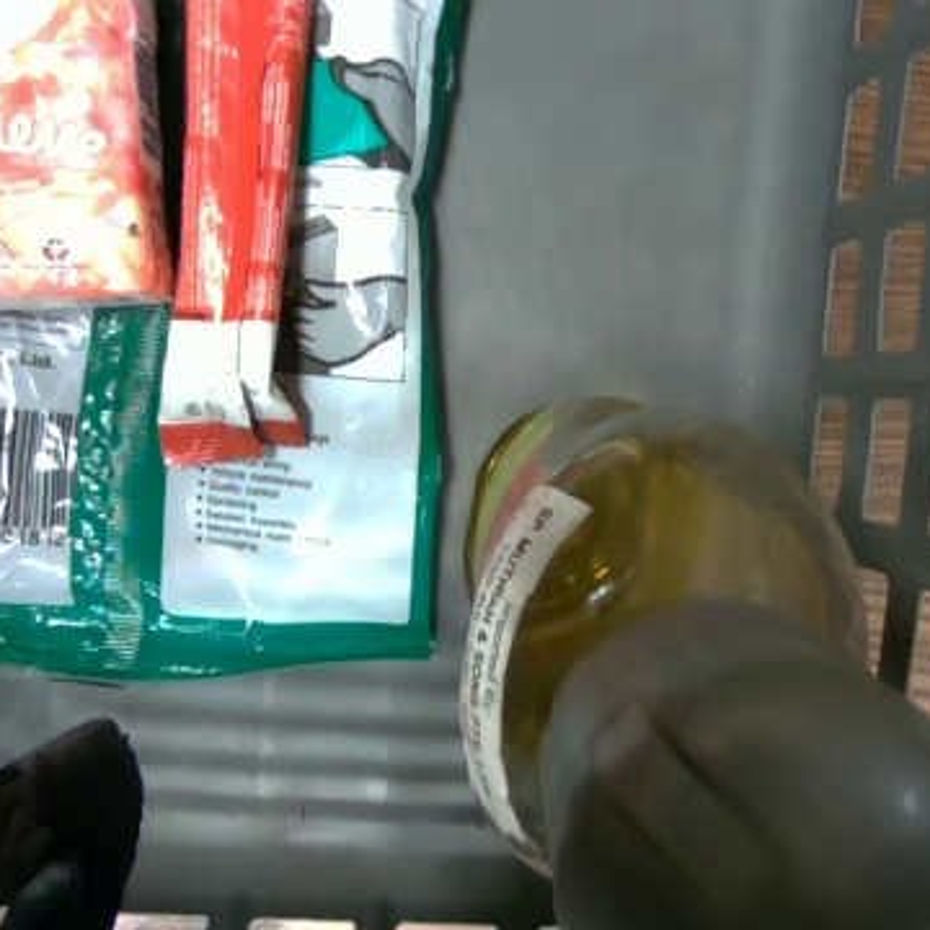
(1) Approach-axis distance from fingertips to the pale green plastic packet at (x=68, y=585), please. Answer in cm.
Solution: 9.1 centimetres.
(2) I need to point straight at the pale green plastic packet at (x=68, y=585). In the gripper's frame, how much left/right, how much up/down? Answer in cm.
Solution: Left: 11.3 centimetres; down: 3.8 centimetres.
